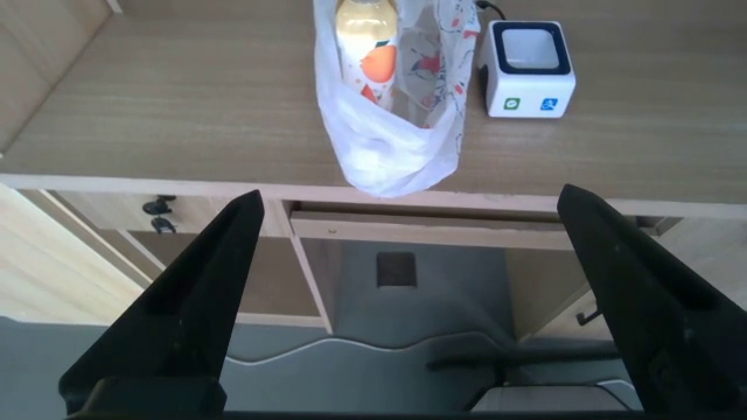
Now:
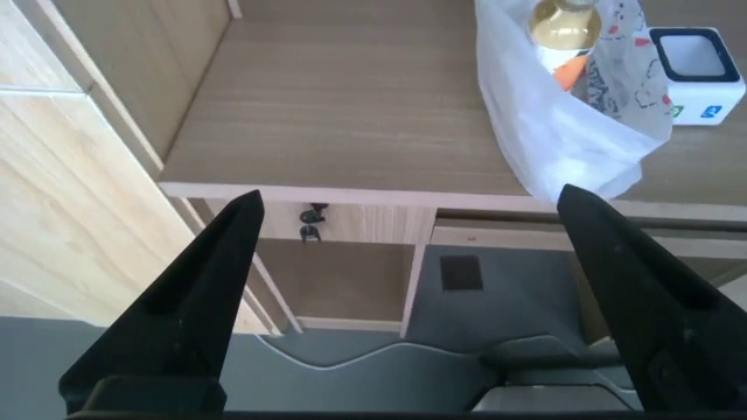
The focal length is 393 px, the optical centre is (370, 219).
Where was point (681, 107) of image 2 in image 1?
[517, 100]
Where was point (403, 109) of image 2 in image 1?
[255, 102]
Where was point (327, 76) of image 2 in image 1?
[190, 71]
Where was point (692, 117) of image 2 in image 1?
[532, 109]
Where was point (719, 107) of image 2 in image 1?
[555, 100]
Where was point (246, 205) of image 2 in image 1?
on the gripper
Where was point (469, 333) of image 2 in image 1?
[398, 328]
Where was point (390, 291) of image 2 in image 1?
hidden
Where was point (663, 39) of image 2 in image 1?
[505, 32]
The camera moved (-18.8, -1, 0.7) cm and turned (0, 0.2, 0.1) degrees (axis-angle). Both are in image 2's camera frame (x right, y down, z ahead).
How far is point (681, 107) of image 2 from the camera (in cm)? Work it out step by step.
Same point in image 1: (517, 100)
Lens distortion: small
With the camera's turn undone = (517, 100) rotated by (0, -0.2, -0.1) degrees = (515, 100)
Parallax in x = 515 - 681 = -166 px
Pixels from centre = 515 - 370 = 145 px
Depth = (focal length * move right - pixels from centre * move ahead) / parallax = (393 * (-18.8) - 145 * 0.7) / (-166) = (-7388.4 - 101.5) / (-166) = -7489.9 / (-166) = 45.1 cm
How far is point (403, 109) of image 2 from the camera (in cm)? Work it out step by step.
Same point in image 1: (255, 102)
Lens distortion: small
With the camera's turn undone = (255, 102) rotated by (0, -0.2, -0.1) degrees = (253, 102)
Parallax in x = 253 - 403 = -150 px
Pixels from centre = 253 - 370 = -117 px
Depth = (focal length * move right - pixels from centre * move ahead) / parallax = (393 * (-18.8) - (-117) * 0.7) / (-150) = (-7388.4 - (-81.9)) / (-150) = -7306.5 / (-150) = 48.7 cm
